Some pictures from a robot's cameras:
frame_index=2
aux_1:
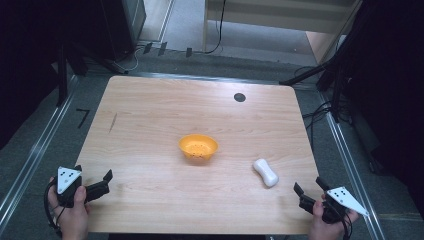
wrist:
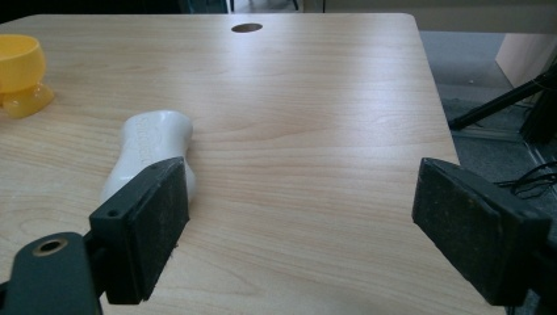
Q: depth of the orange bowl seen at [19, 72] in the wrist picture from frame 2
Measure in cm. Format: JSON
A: {"value_cm": 25}
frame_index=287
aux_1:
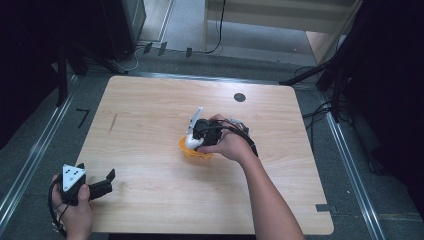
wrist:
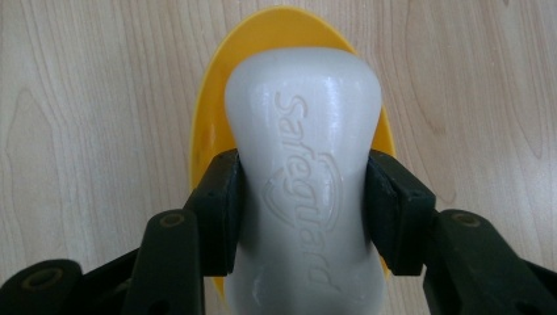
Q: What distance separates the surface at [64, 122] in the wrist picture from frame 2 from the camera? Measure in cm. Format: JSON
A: {"value_cm": 26}
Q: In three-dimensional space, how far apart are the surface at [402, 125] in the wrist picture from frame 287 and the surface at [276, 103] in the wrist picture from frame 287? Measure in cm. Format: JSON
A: {"value_cm": 12}
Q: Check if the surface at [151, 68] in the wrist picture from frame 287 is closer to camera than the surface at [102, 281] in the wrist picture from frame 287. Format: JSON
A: {"value": false}
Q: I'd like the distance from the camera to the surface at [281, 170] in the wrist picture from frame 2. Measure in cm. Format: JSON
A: {"value_cm": 19}
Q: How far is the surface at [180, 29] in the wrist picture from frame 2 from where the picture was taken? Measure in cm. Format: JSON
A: {"value_cm": 47}
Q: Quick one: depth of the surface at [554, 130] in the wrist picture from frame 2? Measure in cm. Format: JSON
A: {"value_cm": 97}
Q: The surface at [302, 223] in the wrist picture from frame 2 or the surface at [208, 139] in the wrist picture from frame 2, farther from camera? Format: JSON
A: {"value": "surface at [208, 139] in the wrist picture from frame 2"}
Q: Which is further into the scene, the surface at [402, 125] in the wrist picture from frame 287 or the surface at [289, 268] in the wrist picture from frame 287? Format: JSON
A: {"value": "surface at [402, 125] in the wrist picture from frame 287"}
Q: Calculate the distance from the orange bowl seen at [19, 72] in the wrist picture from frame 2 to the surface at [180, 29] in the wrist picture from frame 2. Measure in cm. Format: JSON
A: {"value_cm": 27}
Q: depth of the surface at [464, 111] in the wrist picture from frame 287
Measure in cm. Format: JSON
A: {"value_cm": 17}
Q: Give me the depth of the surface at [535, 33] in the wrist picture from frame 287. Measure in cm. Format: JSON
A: {"value_cm": 18}
